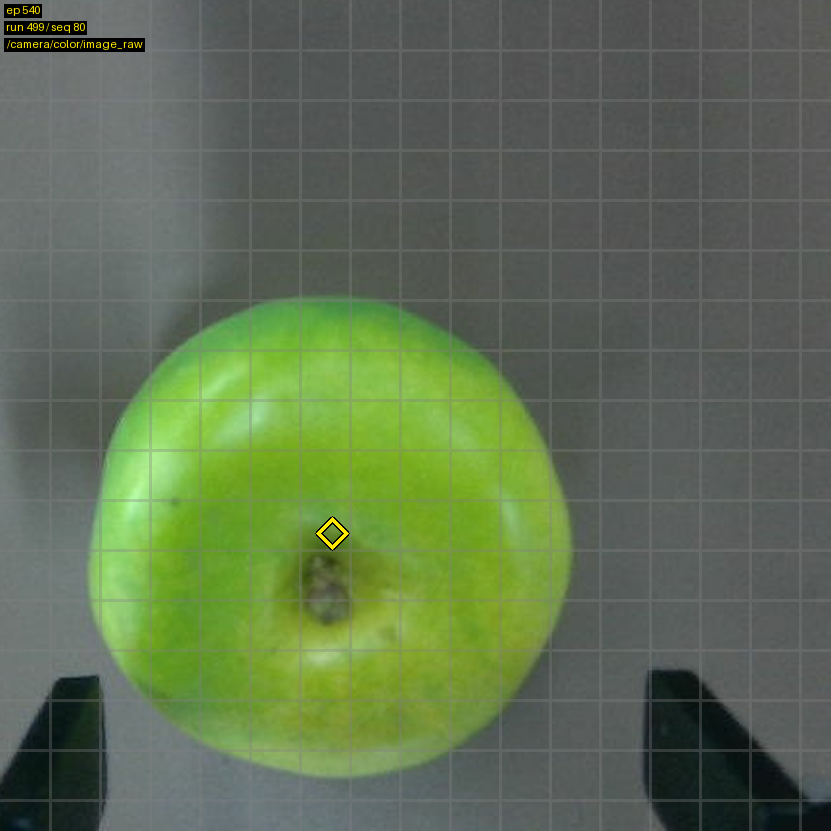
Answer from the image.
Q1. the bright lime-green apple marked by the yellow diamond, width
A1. 8.4 centimetres

